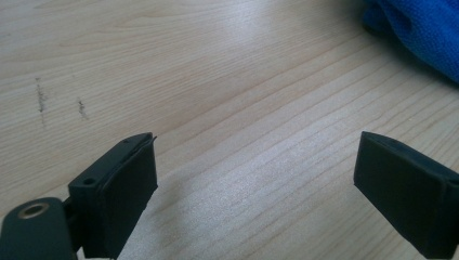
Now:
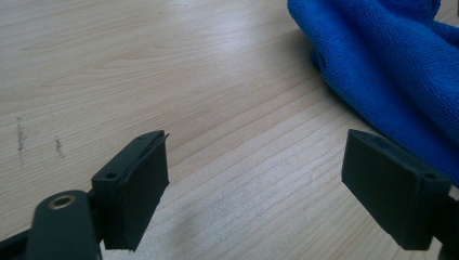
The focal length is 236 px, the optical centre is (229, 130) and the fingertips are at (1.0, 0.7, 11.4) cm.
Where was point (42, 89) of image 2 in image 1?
[60, 48]
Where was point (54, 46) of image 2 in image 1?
[70, 3]
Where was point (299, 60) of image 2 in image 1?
[342, 17]
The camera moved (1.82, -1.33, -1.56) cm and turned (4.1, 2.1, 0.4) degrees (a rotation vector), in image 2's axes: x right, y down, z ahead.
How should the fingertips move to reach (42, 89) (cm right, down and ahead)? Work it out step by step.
In image 1: (60, 48)
Lens distortion: small
With the camera's turn undone = (60, 48) rotated by (-4.1, -2.1, -0.4) degrees = (50, 66)
Disparity in y = 66 - 89 = -23 px
Pixels from centre = 66 - 130 = -64 px
Depth = (focal length × move down - pixels from centre × move ahead) / disparity = (236 × (-1.33) - (-64) × (-1.56)) / (-23) = (-313.88 - 99.84) / (-23) = -413.72 / (-23) = 18.0 cm
Right of the camera ≈ -14.5 cm
Down from the camera ≈ -3.1 cm
Offset = (right, down, depth) - fingertips = (-14.5, -3.1, 18.0) - (1.0, 0.7, 11.4) = (-15.5, -3.8, 6.6) cm
Between the fingers? no
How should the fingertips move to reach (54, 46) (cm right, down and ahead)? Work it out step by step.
In image 1: (70, 3)
Lens distortion: small
With the camera's turn undone = (70, 3) rotated by (-4.1, -2.1, -0.4) degrees = (62, 22)
Disparity in y = 22 - 46 = -24 px
Pixels from centre = 22 - 130 = -108 px
Depth = (focal length × move down - pixels from centre × move ahead) / disparity = (236 × (-1.33) - (-108) × (-1.56)) / (-24) = (-313.88 - 168.48) / (-24) = -482.36 / (-24) = 20.1 cm
Right of the camera ≈ -15.1 cm
Down from the camera ≈ -7.3 cm
Offset = (right, down, depth) - fingertips = (-15.1, -7.3, 20.1) - (1.0, 0.7, 11.4) = (-16.1, -8.0, 8.7) cm
Between the fingers? no
